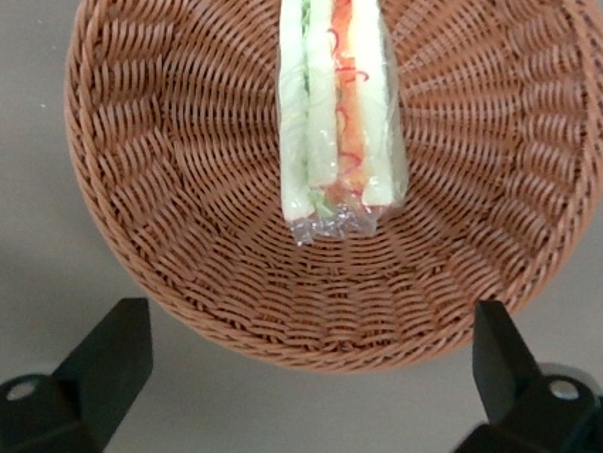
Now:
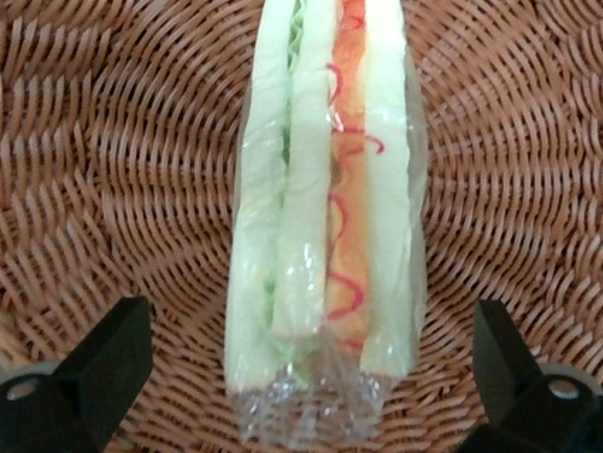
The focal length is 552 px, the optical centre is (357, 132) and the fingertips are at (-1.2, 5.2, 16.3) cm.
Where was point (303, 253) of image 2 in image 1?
[323, 138]
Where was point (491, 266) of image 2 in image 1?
[462, 172]
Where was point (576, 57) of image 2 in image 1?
[507, 13]
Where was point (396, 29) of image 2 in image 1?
[372, 3]
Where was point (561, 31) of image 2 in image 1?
out of view
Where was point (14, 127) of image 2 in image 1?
[115, 97]
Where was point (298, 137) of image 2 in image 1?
[313, 74]
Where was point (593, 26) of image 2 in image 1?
out of view
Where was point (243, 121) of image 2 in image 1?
[275, 73]
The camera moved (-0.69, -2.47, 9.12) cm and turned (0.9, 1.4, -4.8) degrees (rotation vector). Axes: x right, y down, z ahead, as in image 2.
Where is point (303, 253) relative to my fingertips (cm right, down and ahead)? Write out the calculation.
Match in image 1: (323, 138)
Lens distortion: small
Corrected for the turn = (323, 138) rotated by (-0.9, -1.4, 4.8) degrees = (309, 143)
Shift in y = 143 - 253 = -110 px
Pixels from centre = 143 - 132 = 11 px
Depth = (focal length × move down - pixels from centre × move ahead) / shift = (552 × (-2.47) - 11 × 9.12) / (-110) = (-1363.44 - 100.32) / (-110) = -1463.76 / (-110) = 13.3 cm
Right of the camera = (x - centre x) × depth / focal length = (303 - 357) × 13.3 / 552 = -1.3 cm
Down from the camera = (y - centre y) × depth / focal length = (253 - 132) × 13.3 / 552 = 2.9 cm
From the fingertips = (right, down, depth) - fingertips = (-1.3, 2.9, 13.3) - (-1.2, 5.2, 16.3) = (-0.1, -2.3, -3.0) cm
Between the fingers? no
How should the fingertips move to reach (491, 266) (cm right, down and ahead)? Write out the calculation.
Match in image 1: (462, 172)
Lens distortion: small
Corrected for the turn = (462, 172) rotated by (-0.9, -1.4, 4.8) degrees = (444, 189)
Shift in y = 189 - 266 = -77 px
Pixels from centre = 189 - 132 = 57 px
Depth = (focal length × move down - pixels from centre × move ahead) / shift = (552 × (-2.47) - 57 × 9.12) / (-77) = (-1363.44 - 519.84) / (-77) = -1883.28 / (-77) = 24.5 cm
Right of the camera = (x - centre x) × depth / focal length = (491 - 357) × 24.5 / 552 = 5.9 cm
Down from the camera = (y - centre y) × depth / focal length = (266 - 132) × 24.5 / 552 = 5.9 cm
From the fingertips = (right, down, depth) - fingertips = (5.9, 5.9, 24.5) - (-1.2, 5.2, 16.3) = (7.1, 0.7, 8.2) cm
Between the fingers? no
